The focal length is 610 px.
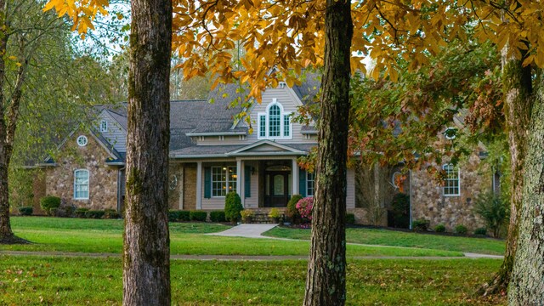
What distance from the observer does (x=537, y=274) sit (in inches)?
193

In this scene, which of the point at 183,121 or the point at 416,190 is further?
the point at 183,121

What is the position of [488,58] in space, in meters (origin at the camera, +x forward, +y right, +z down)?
(10.61, 3.79, -1.66)

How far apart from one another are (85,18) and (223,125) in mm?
24492

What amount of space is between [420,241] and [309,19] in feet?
53.3

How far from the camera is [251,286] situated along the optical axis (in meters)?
8.52

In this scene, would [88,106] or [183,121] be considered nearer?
[88,106]

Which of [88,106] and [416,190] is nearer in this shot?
[88,106]

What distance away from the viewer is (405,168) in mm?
10758

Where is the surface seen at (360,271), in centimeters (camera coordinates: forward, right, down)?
(1073, 158, 210)

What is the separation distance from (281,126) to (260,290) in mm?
21479

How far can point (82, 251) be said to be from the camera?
1302cm

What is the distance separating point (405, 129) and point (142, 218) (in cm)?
726

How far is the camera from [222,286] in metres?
8.45

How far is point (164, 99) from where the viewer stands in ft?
14.5

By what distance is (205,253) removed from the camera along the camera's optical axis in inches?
541

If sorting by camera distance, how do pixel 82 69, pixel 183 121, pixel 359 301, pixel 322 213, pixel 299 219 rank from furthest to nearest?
pixel 183 121 → pixel 299 219 → pixel 82 69 → pixel 359 301 → pixel 322 213

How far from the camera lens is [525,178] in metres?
5.08

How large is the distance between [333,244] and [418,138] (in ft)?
18.9

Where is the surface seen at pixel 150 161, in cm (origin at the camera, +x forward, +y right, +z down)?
(434, -87, 6)

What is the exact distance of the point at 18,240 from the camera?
14.5m

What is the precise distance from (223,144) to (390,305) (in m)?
23.2

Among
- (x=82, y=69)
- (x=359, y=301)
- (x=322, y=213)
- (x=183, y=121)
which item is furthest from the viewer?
(x=183, y=121)
